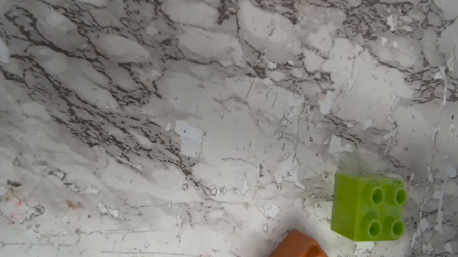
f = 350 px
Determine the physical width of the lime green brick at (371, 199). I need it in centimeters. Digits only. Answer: 3.7
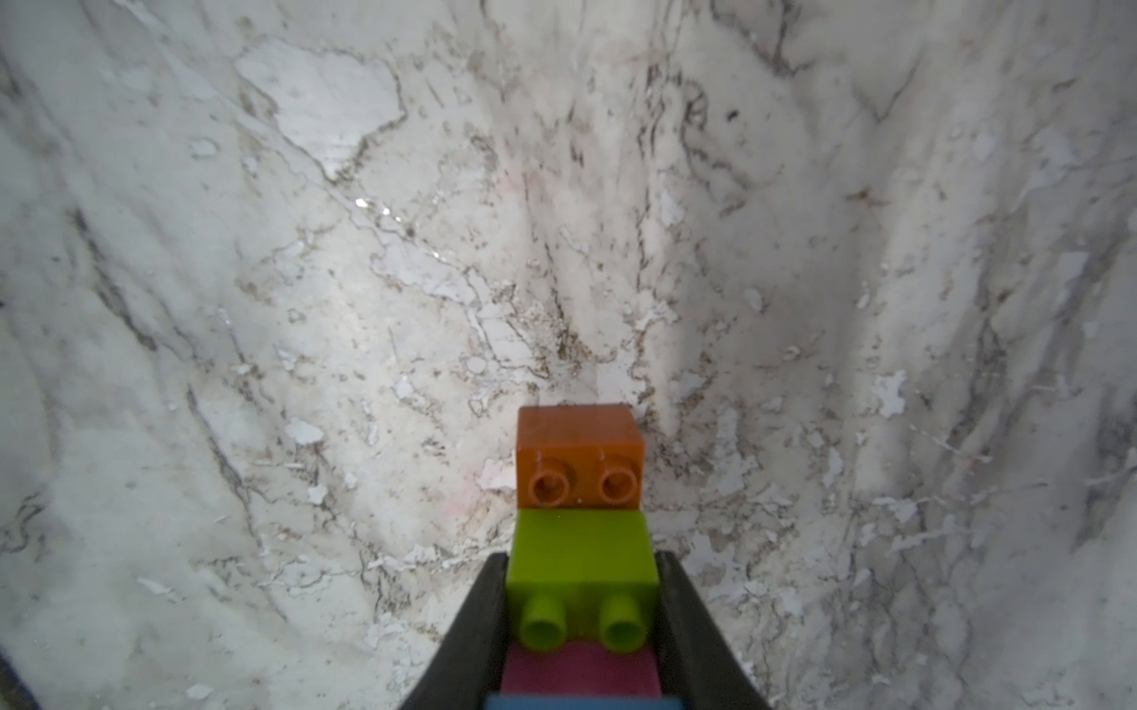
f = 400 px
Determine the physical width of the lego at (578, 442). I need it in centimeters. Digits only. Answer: 3.0
